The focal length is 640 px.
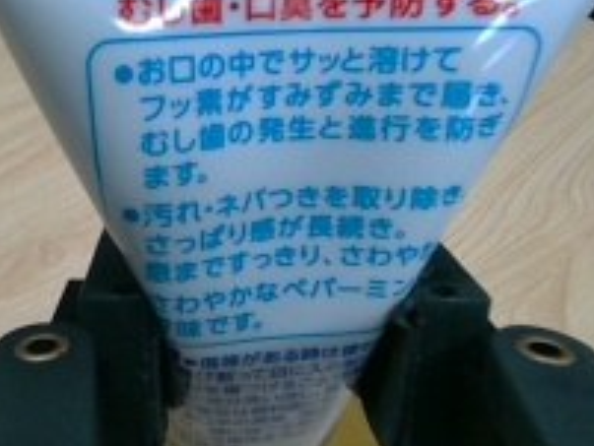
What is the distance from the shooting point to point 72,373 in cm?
6.3

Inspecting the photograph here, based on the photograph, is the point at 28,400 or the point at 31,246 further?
the point at 31,246

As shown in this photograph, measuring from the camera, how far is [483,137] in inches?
2.39

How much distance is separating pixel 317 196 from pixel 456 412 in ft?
0.127

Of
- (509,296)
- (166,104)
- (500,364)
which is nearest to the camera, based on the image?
(166,104)

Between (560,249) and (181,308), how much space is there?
312 millimetres

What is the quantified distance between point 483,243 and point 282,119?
0.977ft

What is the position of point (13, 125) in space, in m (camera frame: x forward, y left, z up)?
(0.324, 0.152, 0.052)

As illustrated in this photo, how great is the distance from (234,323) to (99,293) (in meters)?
0.016

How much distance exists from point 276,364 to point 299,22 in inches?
1.66

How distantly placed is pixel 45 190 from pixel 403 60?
28.0 centimetres

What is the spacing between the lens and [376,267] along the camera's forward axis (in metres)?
0.071

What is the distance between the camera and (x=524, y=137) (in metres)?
0.398

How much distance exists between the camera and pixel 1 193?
0.296 metres

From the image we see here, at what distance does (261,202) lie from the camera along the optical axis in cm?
6.2

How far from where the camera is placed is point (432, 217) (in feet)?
0.219

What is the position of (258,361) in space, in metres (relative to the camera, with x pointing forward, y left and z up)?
(0.077, 0.005, -0.017)

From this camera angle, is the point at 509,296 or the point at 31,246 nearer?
the point at 31,246

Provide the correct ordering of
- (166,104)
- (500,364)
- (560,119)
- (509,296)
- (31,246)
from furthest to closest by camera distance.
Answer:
(560,119) → (509,296) → (31,246) → (500,364) → (166,104)

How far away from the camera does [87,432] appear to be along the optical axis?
0.056 metres

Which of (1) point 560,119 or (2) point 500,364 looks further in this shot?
(1) point 560,119

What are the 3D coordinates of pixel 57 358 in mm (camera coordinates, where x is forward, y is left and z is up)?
(65, 25, -14)

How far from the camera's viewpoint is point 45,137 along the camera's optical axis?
1.062 feet
